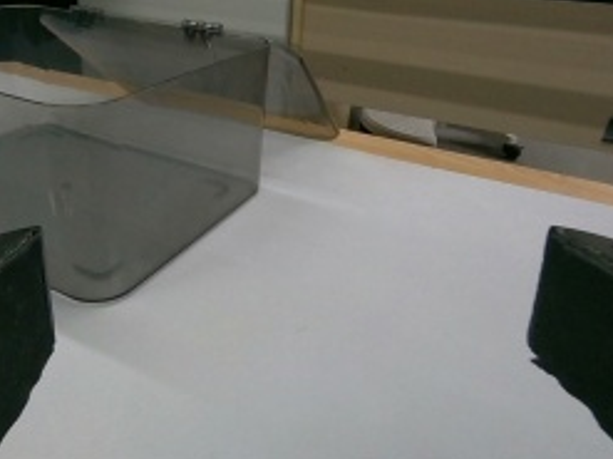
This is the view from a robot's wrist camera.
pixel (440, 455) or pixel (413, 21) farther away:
Pixel (413, 21).
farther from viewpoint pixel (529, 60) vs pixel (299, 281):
Pixel (529, 60).
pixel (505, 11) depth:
1242 millimetres.
